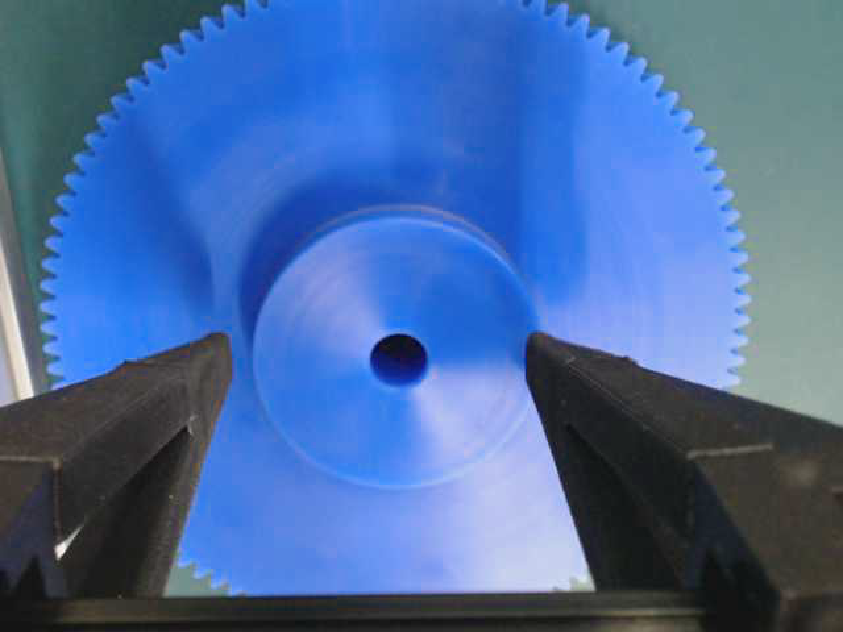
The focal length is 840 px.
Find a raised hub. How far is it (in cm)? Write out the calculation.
Pixel: (395, 350)
Edge pixels: (378, 484), (407, 207)
Size in pixels = √((407 − 378)² + (484 − 207)²) = 279 px
Real size ≈ 6.2 cm
Depth = focal length × real size ÷ size in pixels = 840 × 6.2 ÷ 279 = 18.7 cm
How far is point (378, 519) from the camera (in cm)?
19.7
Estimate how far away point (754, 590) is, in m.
0.081
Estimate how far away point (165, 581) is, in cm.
13.3
